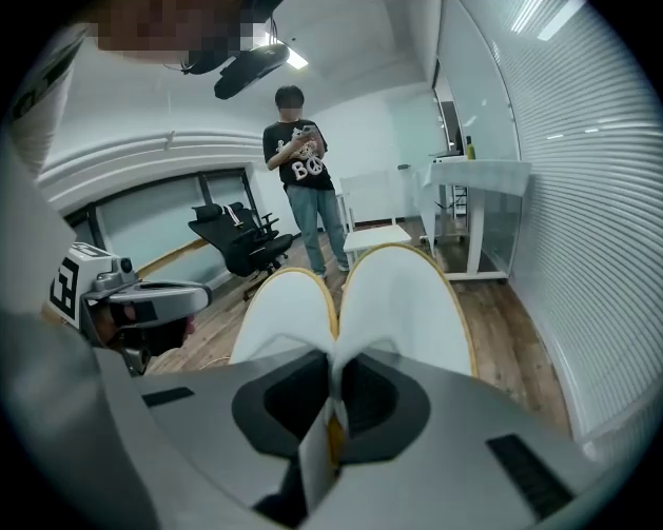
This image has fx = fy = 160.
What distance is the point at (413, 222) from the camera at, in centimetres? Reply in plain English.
From the lens, the point at (413, 222) is about 251.6 centimetres away.
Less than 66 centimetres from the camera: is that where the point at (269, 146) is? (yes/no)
no
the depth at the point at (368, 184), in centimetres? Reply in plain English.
In camera coordinates, the point at (368, 184) has a depth of 105.1 centimetres.
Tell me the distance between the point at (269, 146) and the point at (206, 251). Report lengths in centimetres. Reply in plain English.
Going straight from the point at (269, 146) to the point at (206, 251) covers 206.2 centimetres.
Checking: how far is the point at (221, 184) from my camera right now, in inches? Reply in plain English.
The z-distance from the camera to the point at (221, 184) is 89.8 inches.
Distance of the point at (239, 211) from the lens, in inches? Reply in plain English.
The point at (239, 211) sits 93.6 inches from the camera.
